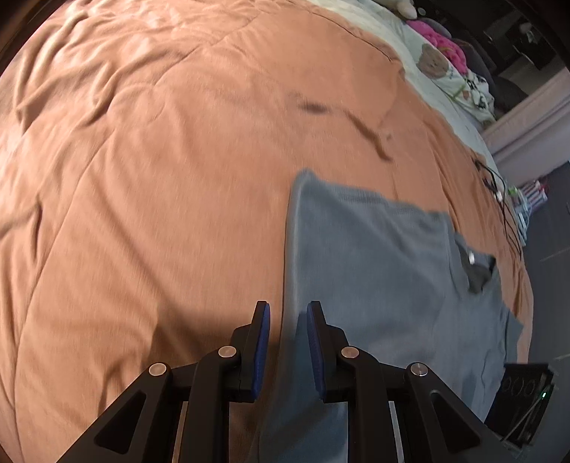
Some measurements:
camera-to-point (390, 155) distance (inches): 9
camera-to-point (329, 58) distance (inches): 11
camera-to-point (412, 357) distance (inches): 6
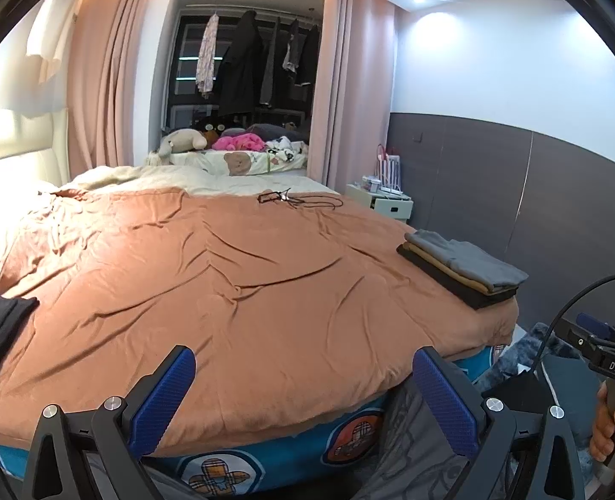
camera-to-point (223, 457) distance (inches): 11
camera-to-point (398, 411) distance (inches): 13
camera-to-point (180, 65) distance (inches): 73
